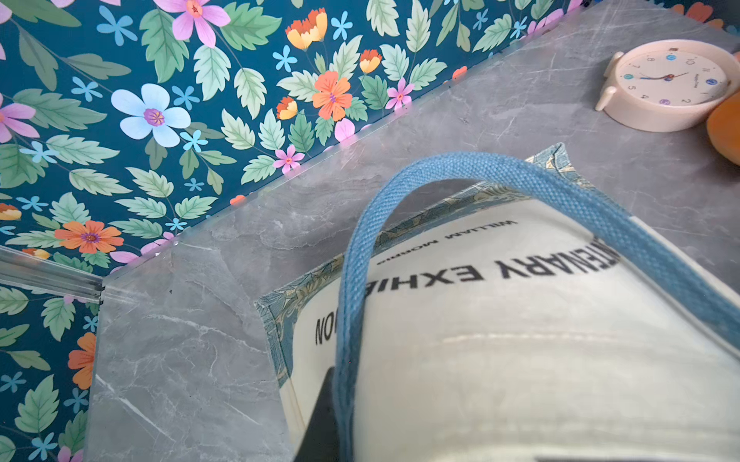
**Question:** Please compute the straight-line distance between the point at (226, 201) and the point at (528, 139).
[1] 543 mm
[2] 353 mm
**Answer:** [1]

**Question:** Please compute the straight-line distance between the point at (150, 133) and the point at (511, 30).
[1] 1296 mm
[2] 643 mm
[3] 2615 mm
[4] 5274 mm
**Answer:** [2]

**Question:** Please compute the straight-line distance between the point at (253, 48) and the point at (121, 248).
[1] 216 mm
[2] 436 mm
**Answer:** [2]

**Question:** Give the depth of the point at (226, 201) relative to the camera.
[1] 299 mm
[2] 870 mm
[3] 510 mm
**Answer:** [3]

